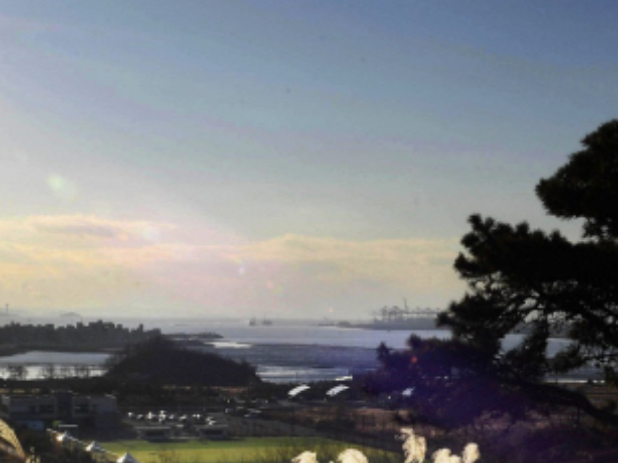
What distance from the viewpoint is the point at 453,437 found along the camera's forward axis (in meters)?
18.1

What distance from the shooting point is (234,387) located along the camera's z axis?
5113cm

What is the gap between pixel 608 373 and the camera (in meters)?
17.8

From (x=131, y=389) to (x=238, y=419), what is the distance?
21.1ft

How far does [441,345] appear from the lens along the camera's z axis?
17.8m

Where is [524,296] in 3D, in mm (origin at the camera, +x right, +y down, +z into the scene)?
(3984, 1266, 18394)

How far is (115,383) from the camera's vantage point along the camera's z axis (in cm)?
4909

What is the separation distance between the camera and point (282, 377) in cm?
5056

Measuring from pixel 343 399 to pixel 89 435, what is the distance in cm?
1664

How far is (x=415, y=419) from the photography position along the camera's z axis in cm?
1787

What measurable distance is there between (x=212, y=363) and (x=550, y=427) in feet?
101

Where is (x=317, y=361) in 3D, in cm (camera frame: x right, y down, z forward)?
(45, 928, 6667)

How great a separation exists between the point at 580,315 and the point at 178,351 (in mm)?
33158

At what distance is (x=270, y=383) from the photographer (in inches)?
2023

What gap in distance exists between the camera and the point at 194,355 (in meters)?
47.9

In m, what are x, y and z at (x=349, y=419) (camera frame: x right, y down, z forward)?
(1.66, 8.16, 40.63)

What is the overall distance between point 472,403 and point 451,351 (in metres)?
1.01

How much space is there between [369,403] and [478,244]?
3735mm
